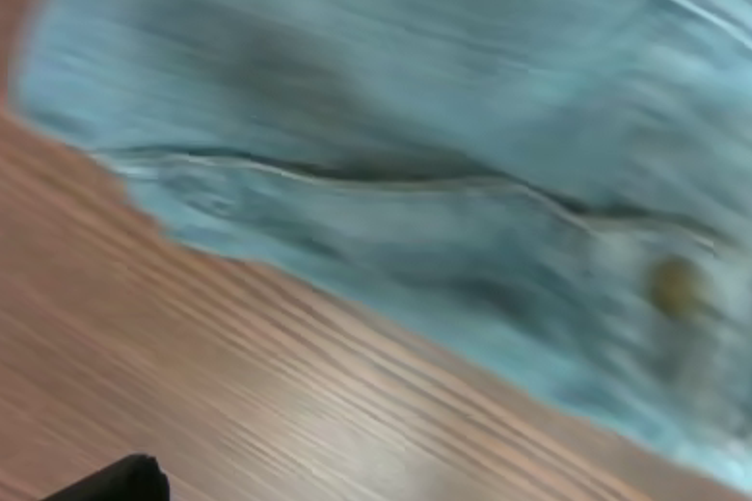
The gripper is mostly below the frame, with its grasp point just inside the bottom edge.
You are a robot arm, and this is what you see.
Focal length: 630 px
the jeans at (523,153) horizontal offset from tool tip: right by 1.9 cm
TCP to the jeans along tool axis: 13.6 cm
